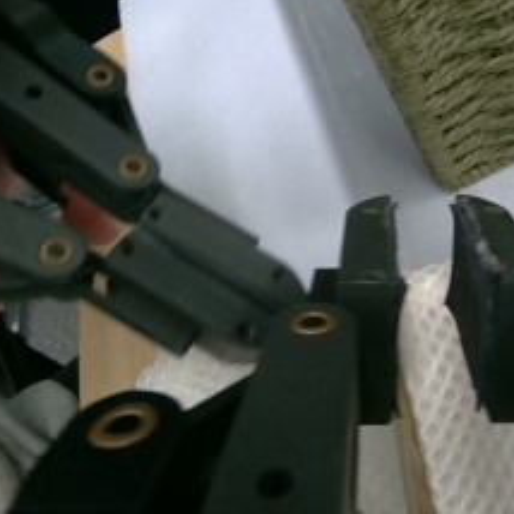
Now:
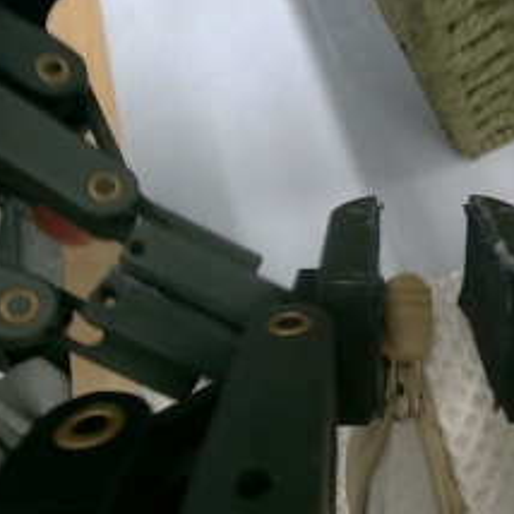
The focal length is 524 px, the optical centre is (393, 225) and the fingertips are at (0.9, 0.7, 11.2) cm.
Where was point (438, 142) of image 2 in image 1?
[422, 177]
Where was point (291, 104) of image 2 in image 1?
[293, 143]
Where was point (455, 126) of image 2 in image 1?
[434, 160]
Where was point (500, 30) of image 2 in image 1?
[469, 78]
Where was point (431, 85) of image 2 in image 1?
[411, 124]
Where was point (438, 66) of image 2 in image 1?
[416, 107]
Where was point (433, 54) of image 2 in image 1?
[411, 97]
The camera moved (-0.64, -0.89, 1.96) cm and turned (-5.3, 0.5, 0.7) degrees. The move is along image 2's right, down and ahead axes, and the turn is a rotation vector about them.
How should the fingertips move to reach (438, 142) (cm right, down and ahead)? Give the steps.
Match in image 1: (422, 177)
Lens distortion: small
Corrected for the turn = (422, 177) rotated by (5.3, -0.5, -0.7) degrees = (417, 127)
Parallax in x = 417 - 438 = -21 px
Pixels from centre = 417 - 393 = 24 px
Depth = (focal length × move right - pixels from centre × move ahead) / parallax = (524 × (-0.64) - 24 × 1.96) / (-21) = (-335.36 - 47.04) / (-21) = -382.4 / (-21) = 18.2 cm
Right of the camera = (x - centre x) × depth / focal length = (438 - 393) × 18.2 / 524 = 1.6 cm
Down from the camera = (y - centre y) × depth / focal length = (142 - 225) × 18.2 / 524 = -2.9 cm
Offset = (right, down, depth) - fingertips = (1.6, -2.9, 18.2) - (0.9, 0.7, 11.2) = (0.7, -3.6, 7.0) cm
Would closing now pinch that exact spot? no
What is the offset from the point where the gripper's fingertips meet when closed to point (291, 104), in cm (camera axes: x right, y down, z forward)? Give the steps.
Match in image 1: (293, 143)
Lens distortion: small
Corrected for the turn = (293, 143) rotated by (5.3, -0.5, -0.7) degrees = (285, 94)
Parallax in y = 94 - 104 = -10 px
Pixels from centre = 94 - 225 = -131 px
Depth = (focal length × move down - pixels from centre × move ahead) / parallax = (524 × (-0.89) - (-131) × 1.96) / (-10) = (-466.36 - (-256.76)) / (-10) = -209.6 / (-10) = 21.0 cm
Right of the camera = (x - centre x) × depth / focal length = (291 - 393) × 21.0 / 524 = -4.1 cm
Down from the camera = (y - centre y) × depth / focal length = (104 - 225) × 21.0 / 524 = -4.8 cm
Offset = (right, down, depth) - fingertips = (-4.1, -4.8, 21.0) - (0.9, 0.7, 11.2) = (-5.0, -5.5, 9.8) cm
Would closing now pinch that exact spot? no
